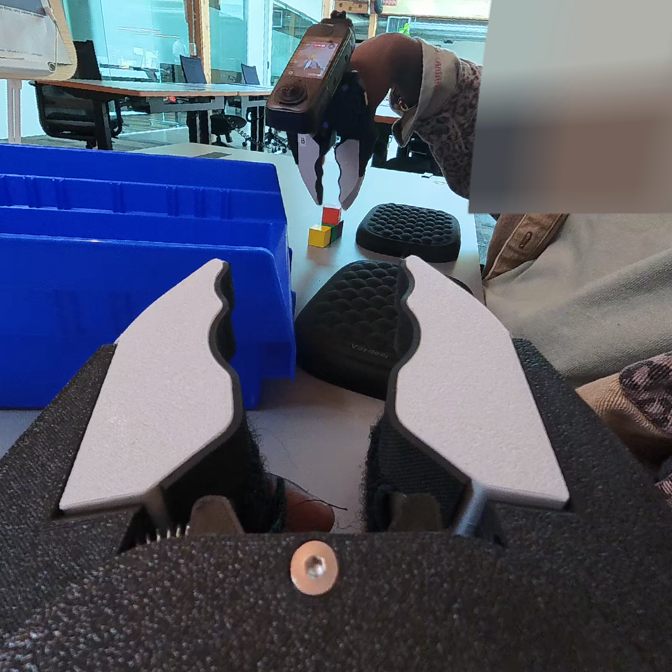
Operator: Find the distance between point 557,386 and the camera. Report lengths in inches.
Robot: 3.3
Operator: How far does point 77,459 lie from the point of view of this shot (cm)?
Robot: 6.8
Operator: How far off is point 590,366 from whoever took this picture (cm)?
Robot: 25.8
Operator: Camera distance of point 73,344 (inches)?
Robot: 7.3
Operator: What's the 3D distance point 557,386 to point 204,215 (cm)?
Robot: 33.5
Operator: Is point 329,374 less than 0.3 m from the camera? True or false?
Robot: true
